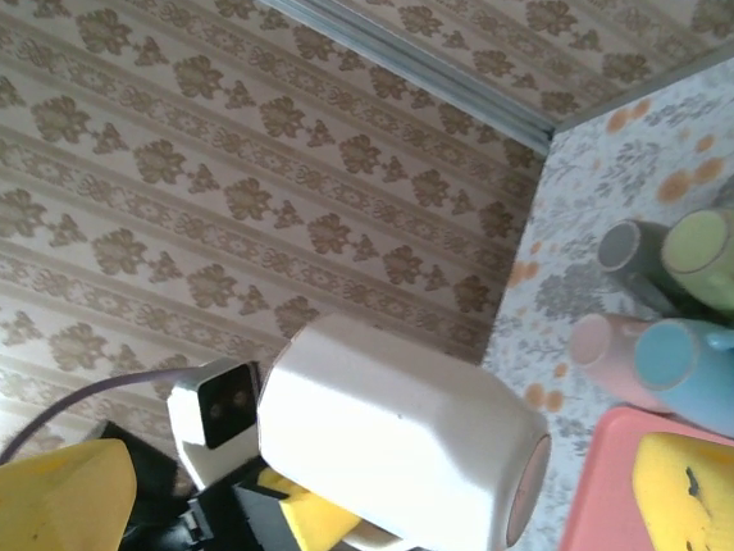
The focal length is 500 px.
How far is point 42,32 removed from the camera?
26.78 inches

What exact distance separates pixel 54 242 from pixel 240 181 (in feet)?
0.870

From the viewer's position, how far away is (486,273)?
0.883 metres

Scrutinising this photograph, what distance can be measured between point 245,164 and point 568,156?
1.652 ft

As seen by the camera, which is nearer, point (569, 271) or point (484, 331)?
point (569, 271)

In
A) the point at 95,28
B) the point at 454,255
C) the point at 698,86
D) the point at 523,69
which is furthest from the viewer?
the point at 454,255

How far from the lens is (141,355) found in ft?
2.345

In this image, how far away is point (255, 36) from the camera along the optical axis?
0.769 metres

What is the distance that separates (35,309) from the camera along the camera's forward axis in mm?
675

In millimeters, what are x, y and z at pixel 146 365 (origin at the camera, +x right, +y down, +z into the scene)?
(-314, 129, 717)

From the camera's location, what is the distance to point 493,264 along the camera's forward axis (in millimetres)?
888

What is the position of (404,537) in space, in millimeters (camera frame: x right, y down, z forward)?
(16, 110, 210)

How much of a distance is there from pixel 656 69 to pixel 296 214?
55.3cm

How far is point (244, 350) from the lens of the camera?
0.758m

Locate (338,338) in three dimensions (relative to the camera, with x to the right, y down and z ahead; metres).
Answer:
(-0.012, 0.028, 0.221)

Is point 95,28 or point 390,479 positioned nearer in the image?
point 390,479

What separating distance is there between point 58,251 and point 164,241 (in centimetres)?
13.6

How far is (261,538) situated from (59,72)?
0.698 metres

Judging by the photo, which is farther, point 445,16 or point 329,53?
point 329,53

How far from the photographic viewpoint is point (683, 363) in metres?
0.355

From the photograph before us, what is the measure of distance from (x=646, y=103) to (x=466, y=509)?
2.165 ft

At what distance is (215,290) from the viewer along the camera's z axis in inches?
29.43

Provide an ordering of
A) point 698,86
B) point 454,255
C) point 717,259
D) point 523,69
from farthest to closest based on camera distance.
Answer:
point 454,255 → point 523,69 → point 698,86 → point 717,259
